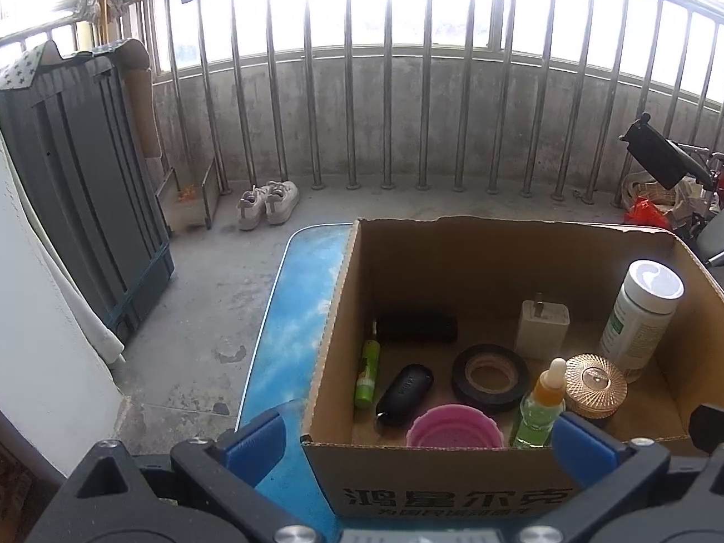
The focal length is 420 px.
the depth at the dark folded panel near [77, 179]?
747mm.
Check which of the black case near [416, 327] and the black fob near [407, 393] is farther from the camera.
The black case.
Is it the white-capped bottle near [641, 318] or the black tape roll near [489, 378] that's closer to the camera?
The white-capped bottle.
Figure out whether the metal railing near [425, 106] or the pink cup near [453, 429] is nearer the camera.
The pink cup.
